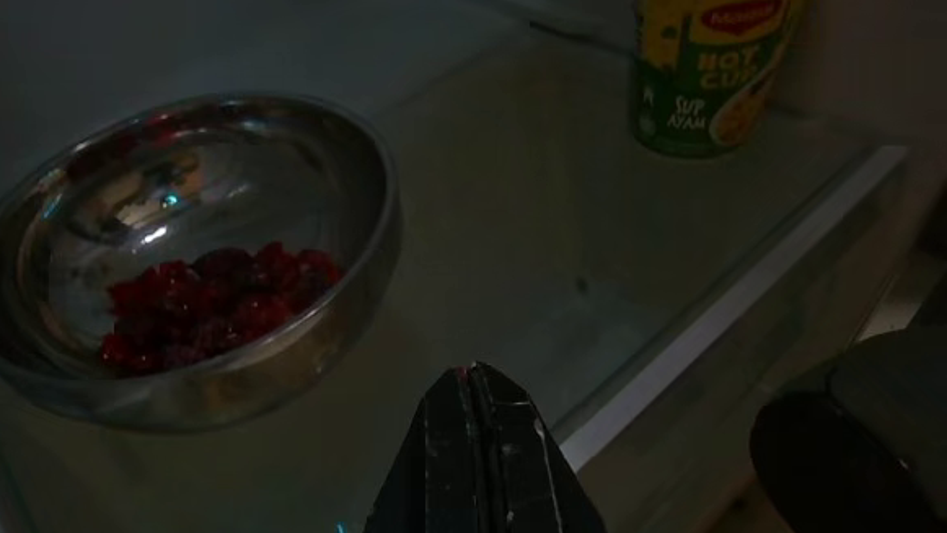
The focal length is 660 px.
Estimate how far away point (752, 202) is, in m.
0.333
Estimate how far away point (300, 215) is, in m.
0.307
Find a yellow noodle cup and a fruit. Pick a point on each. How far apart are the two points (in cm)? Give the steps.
Yellow noodle cup: at (716, 23), depth ≈ 28.6 cm
Fruit: at (184, 313), depth ≈ 28.2 cm
Offset in the image plane ≈ 26.5 cm
Depth offset = 28.6 - 28.2 = 0.4 cm
Distance = √(offset in the image plane² + depth offset²) = √(26.5² + 0.4²) = 26.5 cm
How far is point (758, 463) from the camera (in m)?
0.302
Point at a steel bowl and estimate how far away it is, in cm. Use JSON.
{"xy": [199, 175], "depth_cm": 30.5}
